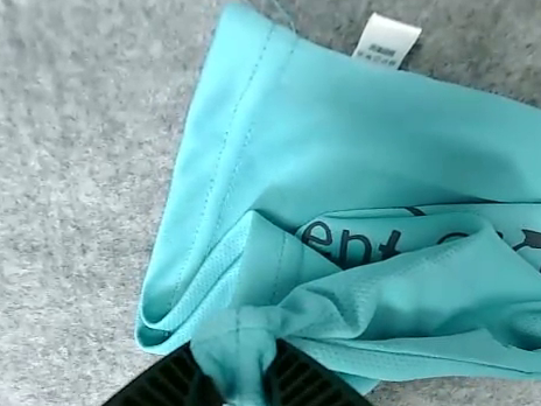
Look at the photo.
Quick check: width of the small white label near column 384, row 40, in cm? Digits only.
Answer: 1.3
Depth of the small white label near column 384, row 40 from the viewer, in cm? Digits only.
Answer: 13.3
